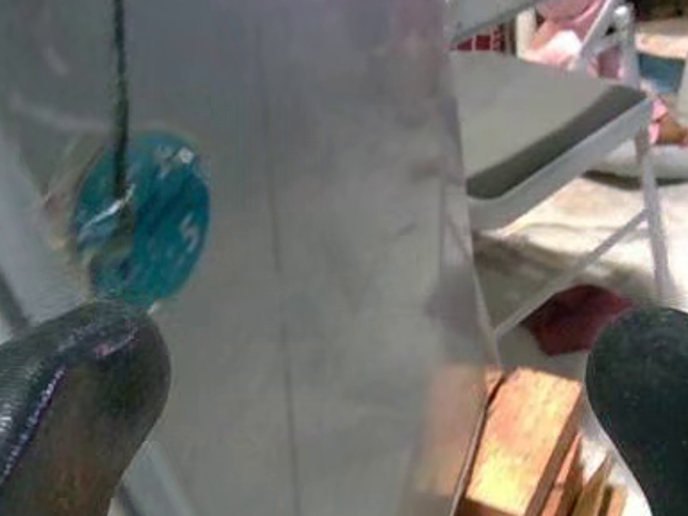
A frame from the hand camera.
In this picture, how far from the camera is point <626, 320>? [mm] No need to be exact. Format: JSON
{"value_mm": 98}
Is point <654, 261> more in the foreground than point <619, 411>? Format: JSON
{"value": false}
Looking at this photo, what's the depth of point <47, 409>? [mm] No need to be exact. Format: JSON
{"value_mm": 67}
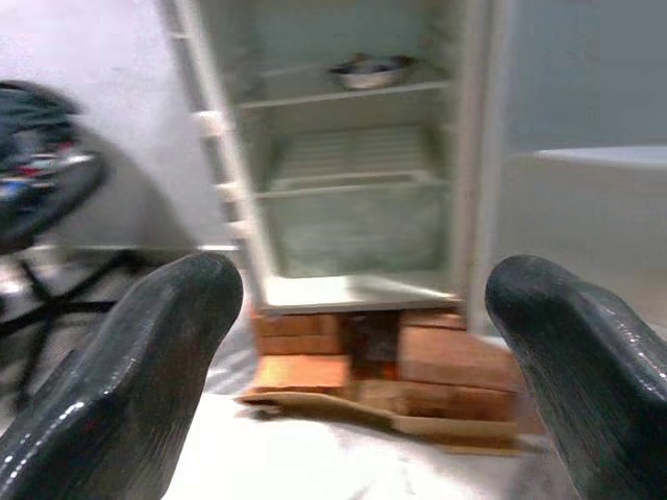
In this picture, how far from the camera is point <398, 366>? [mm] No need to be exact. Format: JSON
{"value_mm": 1016}
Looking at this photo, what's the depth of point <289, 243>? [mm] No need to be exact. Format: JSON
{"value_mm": 907}
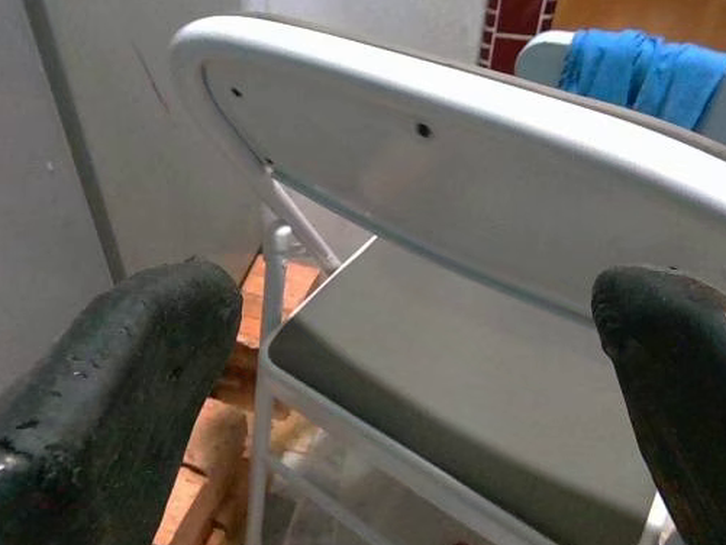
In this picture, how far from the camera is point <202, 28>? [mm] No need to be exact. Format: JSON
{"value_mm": 297}
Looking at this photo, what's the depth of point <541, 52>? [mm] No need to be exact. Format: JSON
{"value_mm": 595}
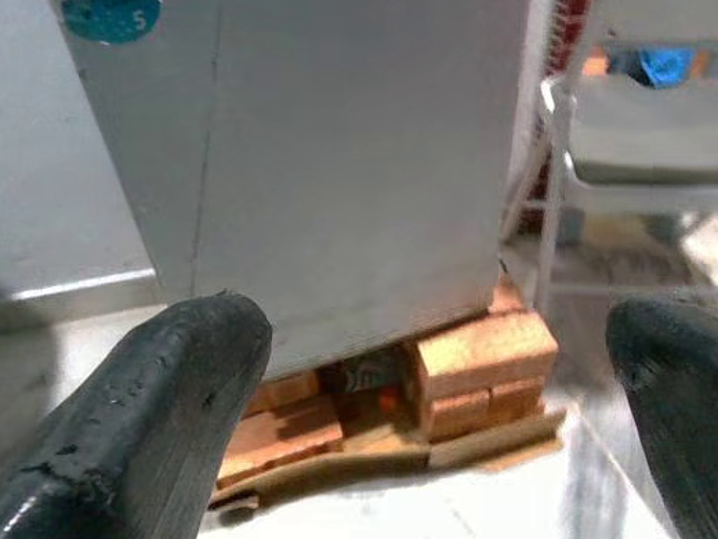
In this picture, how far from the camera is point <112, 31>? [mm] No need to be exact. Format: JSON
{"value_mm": 437}
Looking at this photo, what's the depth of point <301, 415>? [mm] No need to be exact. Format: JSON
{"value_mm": 897}
